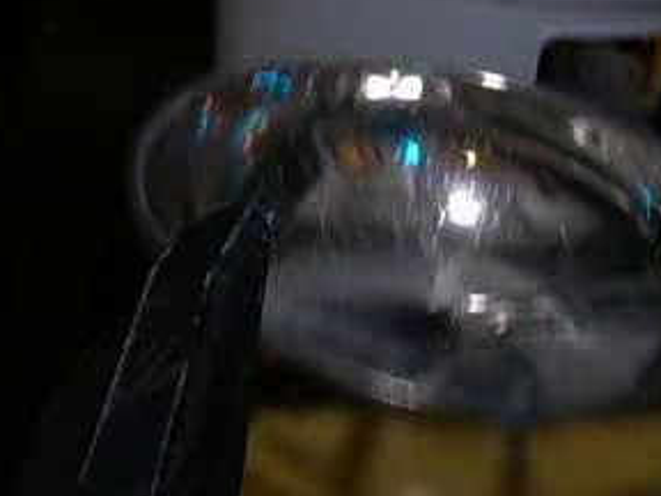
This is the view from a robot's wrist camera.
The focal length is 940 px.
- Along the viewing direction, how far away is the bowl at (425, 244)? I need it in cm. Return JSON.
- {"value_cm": 25.8}
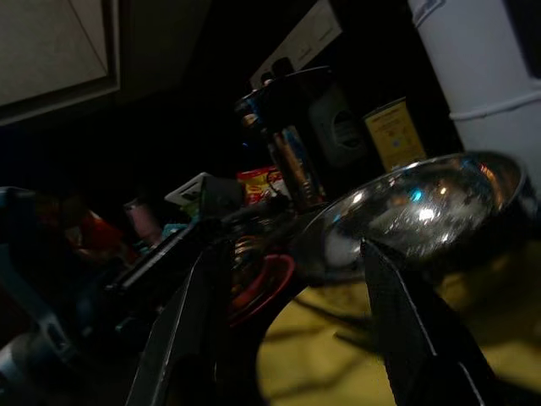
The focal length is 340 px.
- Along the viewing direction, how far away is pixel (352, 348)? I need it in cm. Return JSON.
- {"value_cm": 22.6}
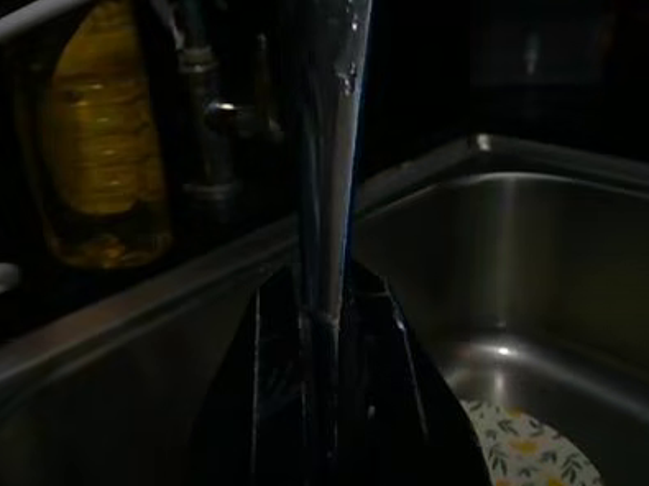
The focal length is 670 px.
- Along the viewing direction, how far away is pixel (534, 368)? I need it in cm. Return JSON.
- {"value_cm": 59.8}
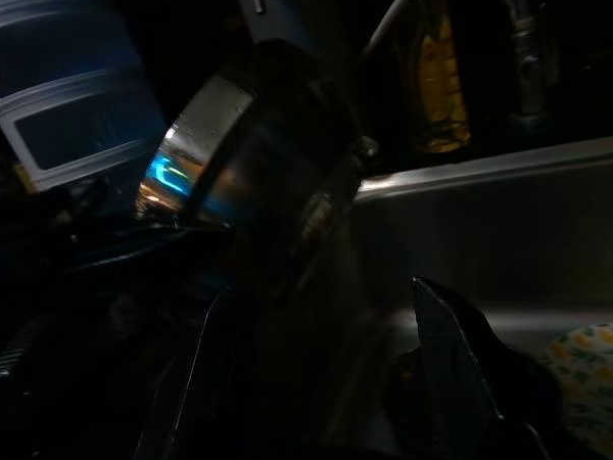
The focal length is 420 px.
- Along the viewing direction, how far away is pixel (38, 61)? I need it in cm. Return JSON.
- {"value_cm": 56.0}
